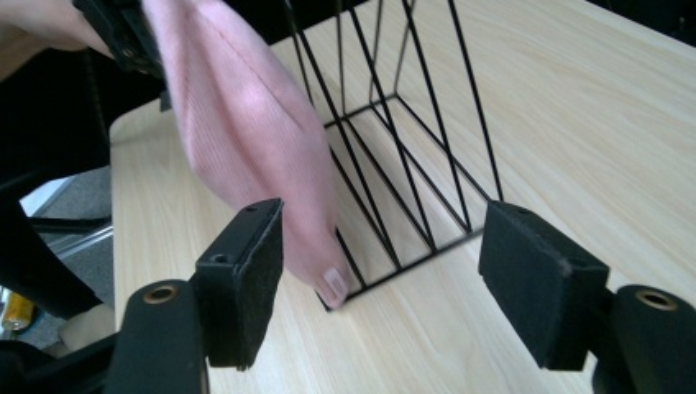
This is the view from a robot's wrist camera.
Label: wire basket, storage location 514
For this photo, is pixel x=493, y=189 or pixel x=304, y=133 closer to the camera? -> Pixel x=304, y=133.
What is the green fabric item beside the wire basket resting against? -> The fabric item is pink, not green.
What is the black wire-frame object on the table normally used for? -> Holding or storing items
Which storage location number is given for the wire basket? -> Location 514
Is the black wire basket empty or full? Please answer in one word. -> Empty
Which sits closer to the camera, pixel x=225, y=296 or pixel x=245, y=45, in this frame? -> Pixel x=225, y=296.
